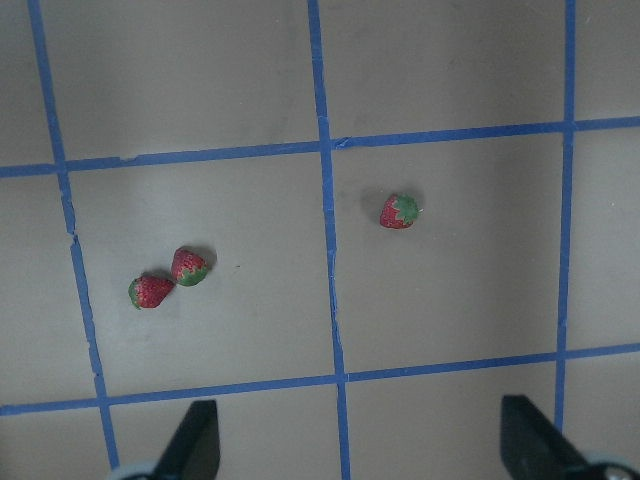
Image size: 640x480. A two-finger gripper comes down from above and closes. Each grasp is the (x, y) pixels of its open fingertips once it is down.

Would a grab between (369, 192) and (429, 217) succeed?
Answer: Yes

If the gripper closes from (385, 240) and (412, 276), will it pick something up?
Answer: No

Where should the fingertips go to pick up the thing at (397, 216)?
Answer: [[380, 236], [411, 185]]

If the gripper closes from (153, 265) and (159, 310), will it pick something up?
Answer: Yes

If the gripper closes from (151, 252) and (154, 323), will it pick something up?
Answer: Yes

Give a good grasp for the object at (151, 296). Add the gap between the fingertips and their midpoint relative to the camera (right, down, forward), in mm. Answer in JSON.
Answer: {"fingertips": [[151, 263], [153, 313]], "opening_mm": 49, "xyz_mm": [-162, 45, 445]}

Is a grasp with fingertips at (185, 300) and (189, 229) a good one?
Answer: Yes

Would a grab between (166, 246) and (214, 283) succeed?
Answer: Yes

